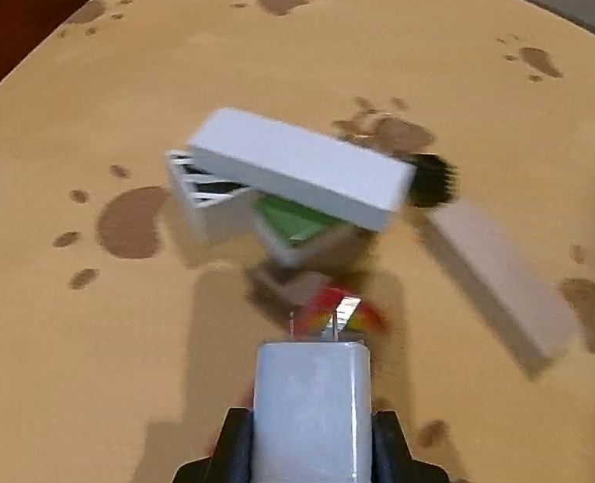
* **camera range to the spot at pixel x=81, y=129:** 26 cm
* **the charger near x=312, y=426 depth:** 11 cm
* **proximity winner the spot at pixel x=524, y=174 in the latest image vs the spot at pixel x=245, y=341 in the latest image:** the spot at pixel x=245, y=341 in the latest image
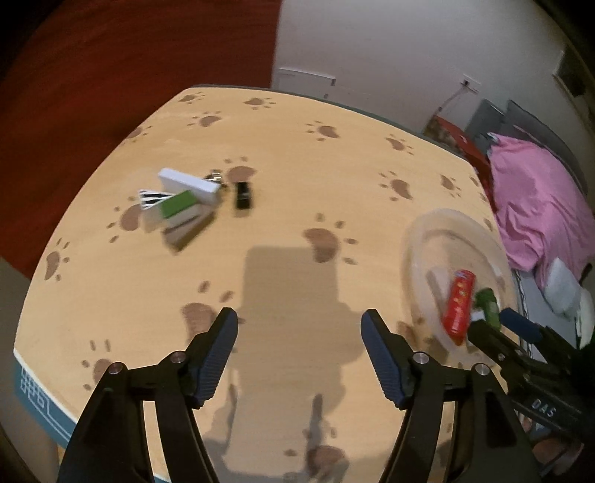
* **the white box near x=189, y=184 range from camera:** 23 cm
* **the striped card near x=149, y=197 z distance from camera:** 22 cm
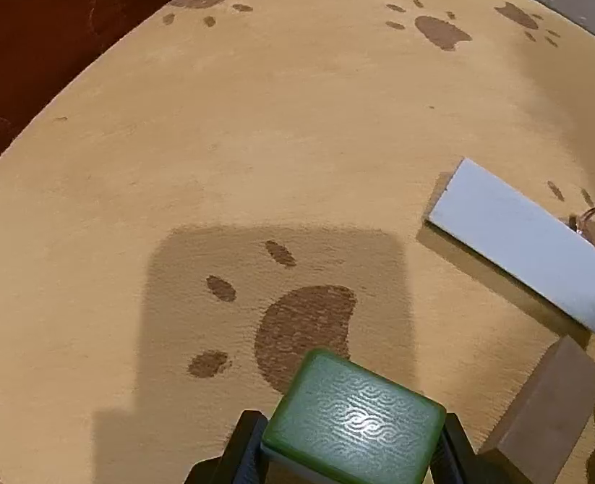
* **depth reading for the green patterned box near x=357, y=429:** 9 cm
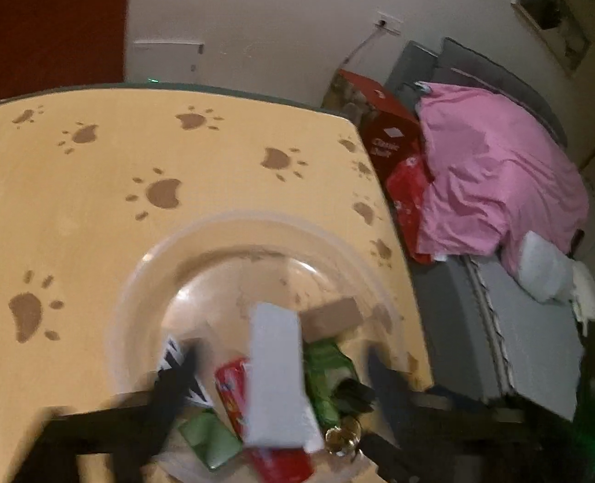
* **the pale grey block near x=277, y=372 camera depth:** 14 cm
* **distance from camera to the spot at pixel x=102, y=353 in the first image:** 19 cm
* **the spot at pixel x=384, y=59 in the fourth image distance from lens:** 139 cm
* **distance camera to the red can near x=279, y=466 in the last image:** 13 cm
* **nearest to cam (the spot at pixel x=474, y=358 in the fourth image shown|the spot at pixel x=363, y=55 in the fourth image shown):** the spot at pixel x=474, y=358 in the fourth image shown
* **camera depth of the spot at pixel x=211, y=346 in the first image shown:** 19 cm
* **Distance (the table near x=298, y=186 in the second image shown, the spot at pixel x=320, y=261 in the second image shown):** 11 cm
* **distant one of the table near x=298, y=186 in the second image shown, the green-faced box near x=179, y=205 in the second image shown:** the table
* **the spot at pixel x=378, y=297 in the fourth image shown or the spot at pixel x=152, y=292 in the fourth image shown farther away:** the spot at pixel x=378, y=297 in the fourth image shown
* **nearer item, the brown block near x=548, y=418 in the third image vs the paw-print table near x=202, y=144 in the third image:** the brown block
